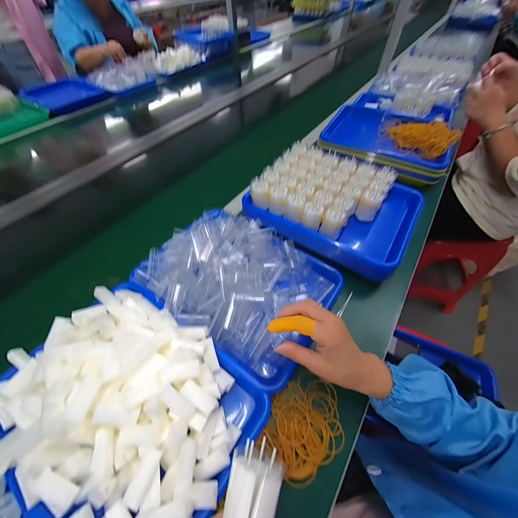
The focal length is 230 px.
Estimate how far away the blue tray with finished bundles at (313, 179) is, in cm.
48.9
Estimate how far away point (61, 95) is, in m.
1.020
